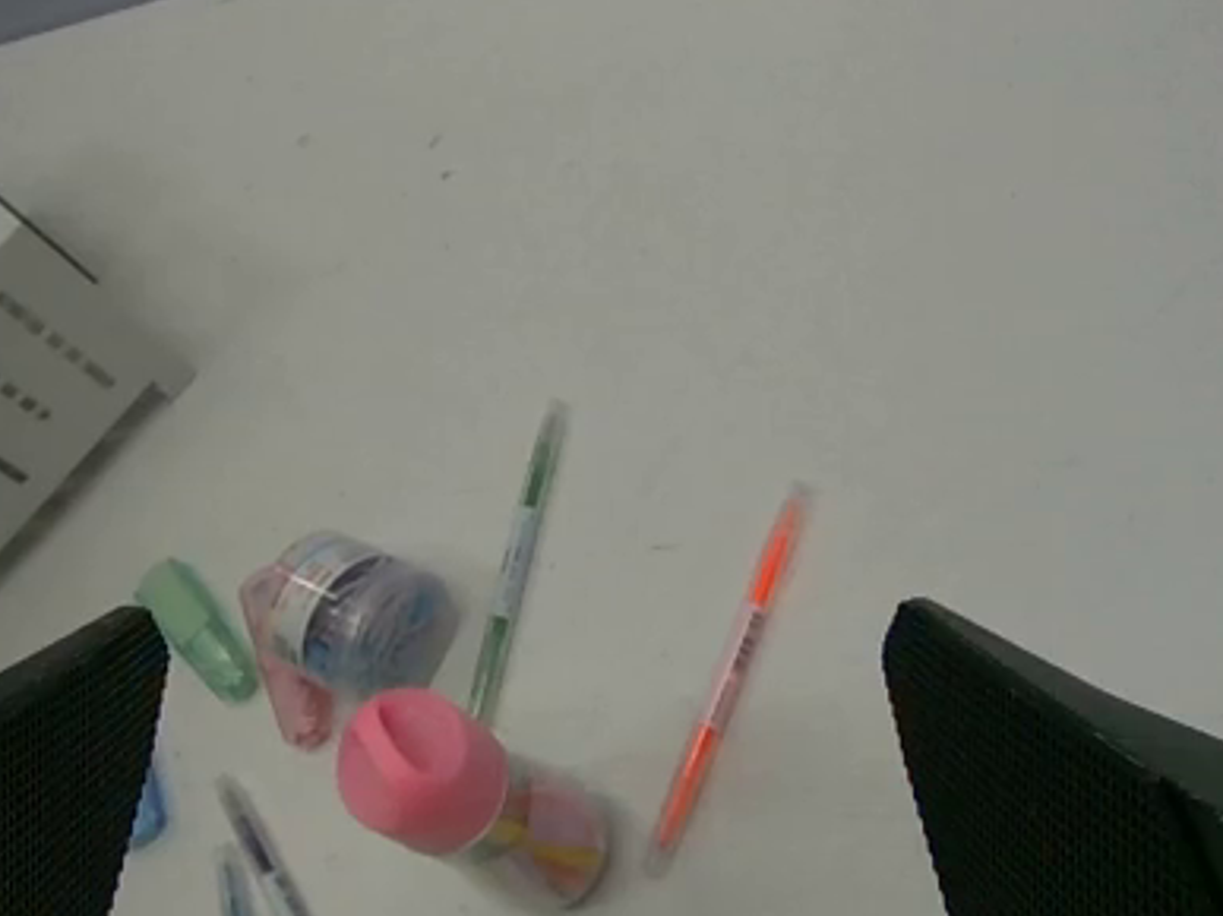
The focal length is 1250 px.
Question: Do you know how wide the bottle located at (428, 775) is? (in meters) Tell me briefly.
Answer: The real width of the bottle located at (428, 775) is roughly 0.033 m.

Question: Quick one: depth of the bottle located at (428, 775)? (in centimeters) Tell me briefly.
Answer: Seen from the camera, the bottle located at (428, 775) lies at a depth of 34.2 cm.

